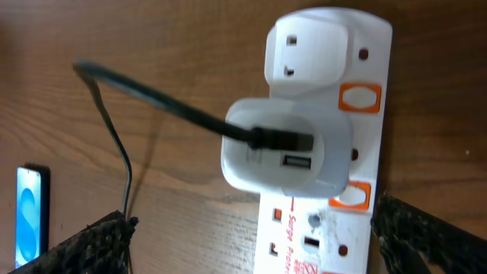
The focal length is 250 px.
Compute the x-y correction (gripper frame, no approach) needed to point the gripper at the power strip. (in centimeters) Answer: right by 4.8, up by 5.8
To aim at the white adapter seen at [290, 173], where should the TCP go, across and up or down, in centimeters? Answer: right by 2.3, up by 0.6
Along the line the hand is pointing, how far ahead of the fingertips does the power strip lie, in centimeters? Answer: 7.2
How much more must the gripper move forward for its fingers to be level with the white adapter seen at [290, 173], in centimeters? Answer: 2.7
